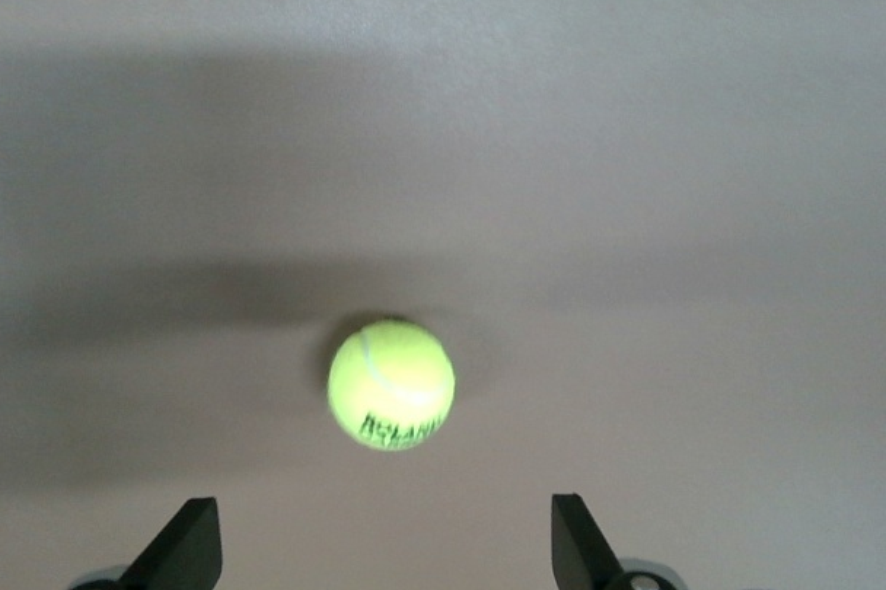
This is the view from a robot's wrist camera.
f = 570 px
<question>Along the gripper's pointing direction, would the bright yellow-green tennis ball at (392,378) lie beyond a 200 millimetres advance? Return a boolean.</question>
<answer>false</answer>
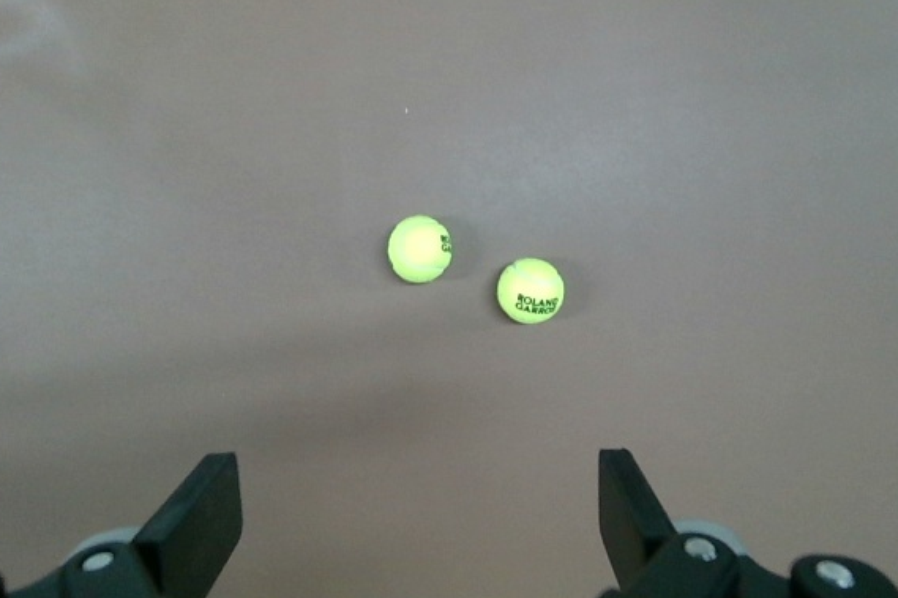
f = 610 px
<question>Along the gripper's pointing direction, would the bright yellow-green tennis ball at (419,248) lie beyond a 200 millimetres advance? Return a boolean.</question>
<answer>true</answer>
